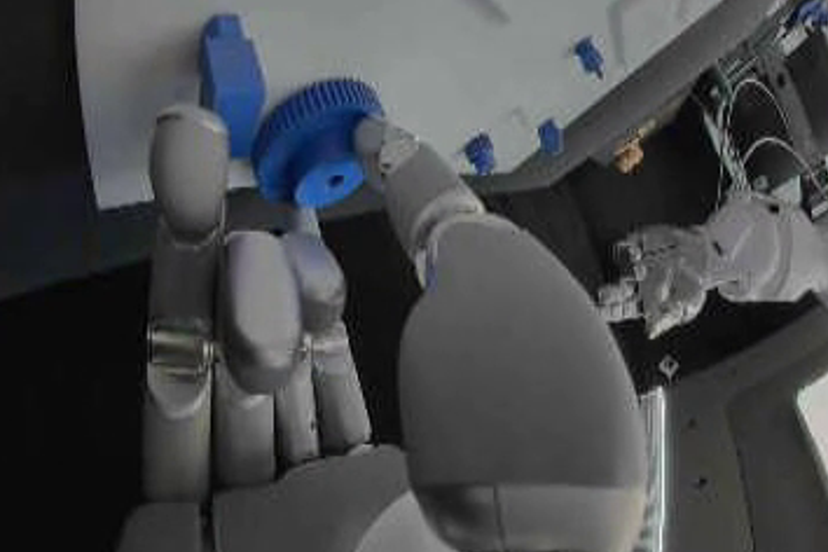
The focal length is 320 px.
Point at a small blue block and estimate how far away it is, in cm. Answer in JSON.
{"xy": [230, 71], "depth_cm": 6.1}
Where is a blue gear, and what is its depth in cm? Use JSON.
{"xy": [305, 153], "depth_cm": 11.8}
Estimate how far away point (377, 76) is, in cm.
11.8
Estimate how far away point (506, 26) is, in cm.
12.0
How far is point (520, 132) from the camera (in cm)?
25.4
